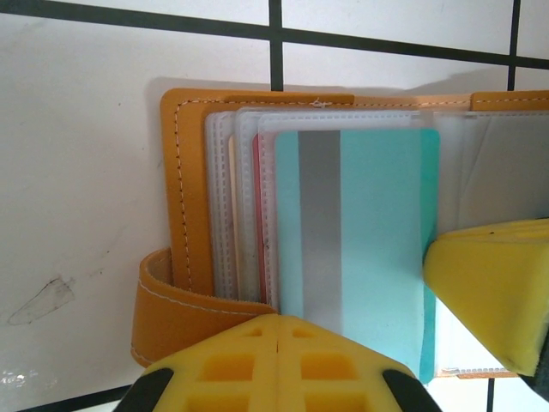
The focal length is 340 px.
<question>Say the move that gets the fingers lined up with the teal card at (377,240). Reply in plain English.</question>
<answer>The end effector points straight at the teal card at (377,240) after shifting 29 millimetres right and 20 millimetres up.</answer>
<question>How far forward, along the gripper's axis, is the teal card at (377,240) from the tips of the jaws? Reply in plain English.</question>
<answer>Along where the gripper points, the separation between its tips and the teal card at (377,240) is 16 millimetres.</answer>
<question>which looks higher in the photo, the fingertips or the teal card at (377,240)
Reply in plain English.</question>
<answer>In the photo, the teal card at (377,240) appears higher than the fingertips.</answer>
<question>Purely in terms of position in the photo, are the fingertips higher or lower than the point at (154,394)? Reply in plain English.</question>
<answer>The fingertips are higher in the photo.</answer>
